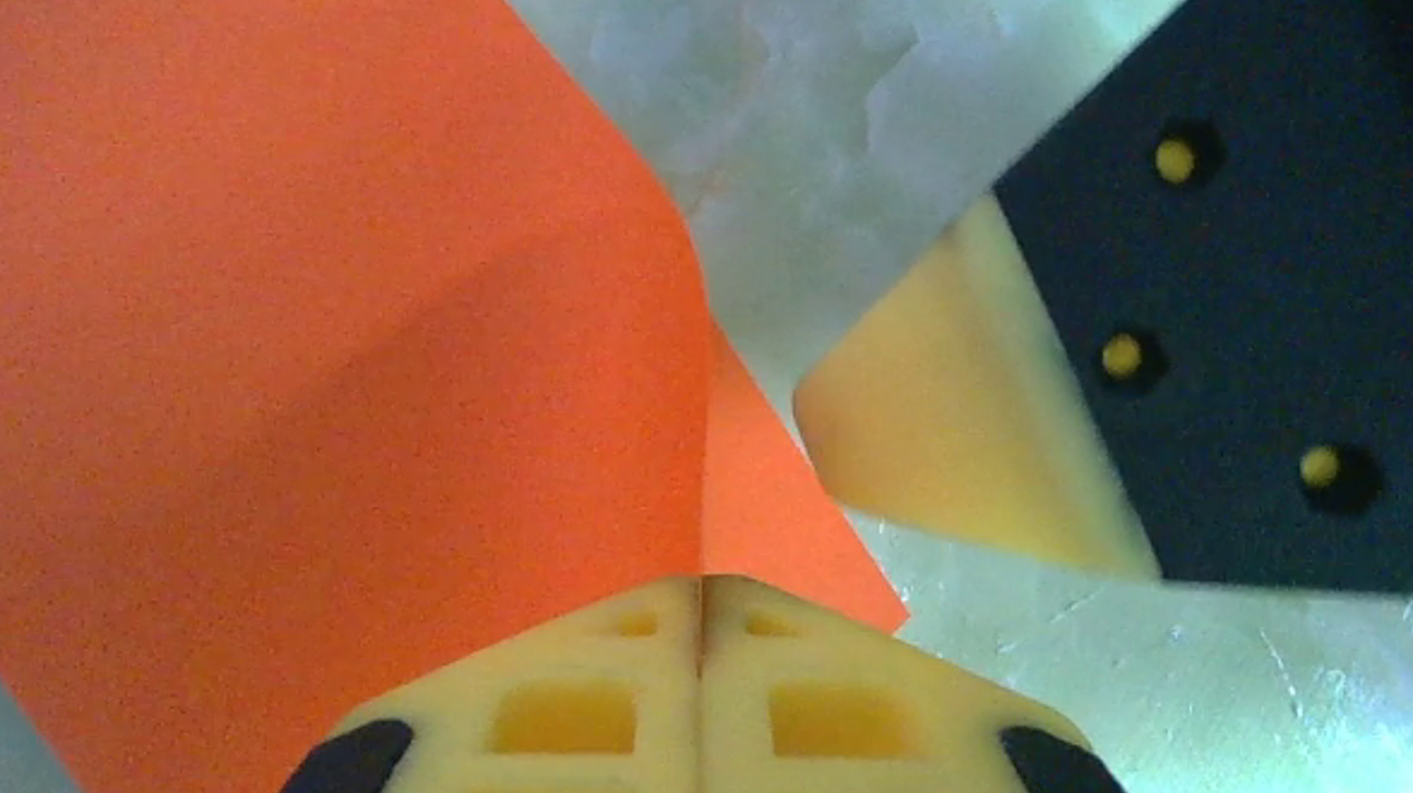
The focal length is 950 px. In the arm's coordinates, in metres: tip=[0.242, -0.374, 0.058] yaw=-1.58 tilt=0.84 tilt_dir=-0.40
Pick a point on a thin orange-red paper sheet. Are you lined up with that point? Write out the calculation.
Thin orange-red paper sheet: at (330, 364)
Spot straight below the gripper: (585, 551)
Error right in the picture ~ -0.036 m
Error up in the picture ~ 0.025 m
Picture right, in the arm's axes = (cos(yaw), sin(yaw)) = (cos(-1.58), sin(-1.58)) = (-0.009, -1.000)
Picture up, in the arm's axes = (-sin(yaw), cos(yaw)) = (1.000, -0.009)
Move = error right * picture right + error up * picture up = -0.036 * (-0.009, -1.000) + 0.025 * (1.000, -0.009) = (0.025, 0.036) m
Target = tip + move = (0.242, -0.374) + (0.025, 0.036) = (0.267, -0.338) m
Length of the move = sqrt(0.025**2 + 0.036**2) = 0.044 m
Lined up (within 0.02 m)? 0.044 >= 0.02, so no
